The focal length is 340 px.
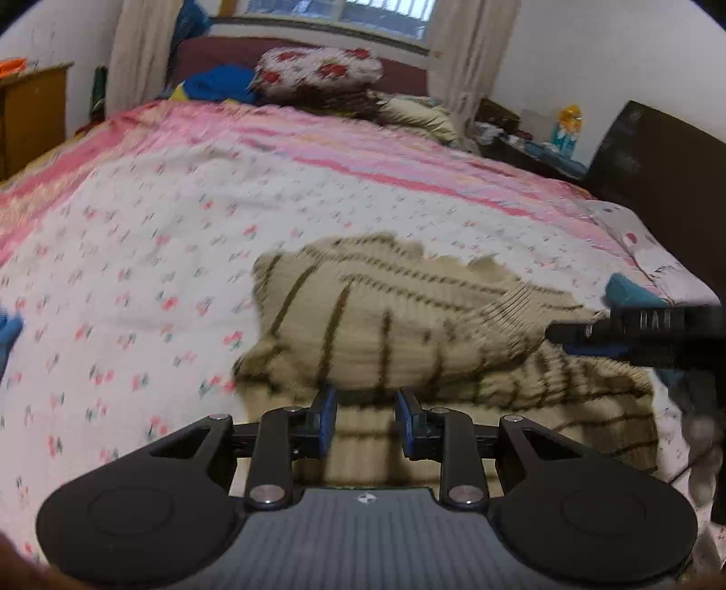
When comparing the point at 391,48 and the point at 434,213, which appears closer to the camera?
the point at 434,213

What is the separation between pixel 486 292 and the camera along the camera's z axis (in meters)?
0.317

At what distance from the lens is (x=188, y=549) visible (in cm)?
3.9

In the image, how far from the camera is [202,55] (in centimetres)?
141.8

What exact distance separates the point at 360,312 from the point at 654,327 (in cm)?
18.3

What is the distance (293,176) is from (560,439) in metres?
0.474

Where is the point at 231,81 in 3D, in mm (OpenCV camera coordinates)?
(-718, -1241, 1383)

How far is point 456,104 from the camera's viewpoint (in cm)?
179.5

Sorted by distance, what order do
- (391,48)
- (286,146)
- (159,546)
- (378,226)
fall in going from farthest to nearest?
(391,48) > (286,146) > (378,226) > (159,546)

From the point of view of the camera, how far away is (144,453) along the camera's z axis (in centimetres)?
6.5

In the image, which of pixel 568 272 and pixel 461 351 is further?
pixel 568 272

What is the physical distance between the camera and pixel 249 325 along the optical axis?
224mm

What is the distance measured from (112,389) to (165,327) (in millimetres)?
61

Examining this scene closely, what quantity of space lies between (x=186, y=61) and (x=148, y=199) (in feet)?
6.497

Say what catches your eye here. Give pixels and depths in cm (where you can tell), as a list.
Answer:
- floral bedspread (136,272): 23.1 cm
- pink striped band (363,159)
- beige striped sweater (409,327)

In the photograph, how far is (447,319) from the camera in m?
0.280

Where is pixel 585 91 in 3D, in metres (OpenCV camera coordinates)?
(1.312, -1.322, 1.356)

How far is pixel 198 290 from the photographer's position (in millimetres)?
238
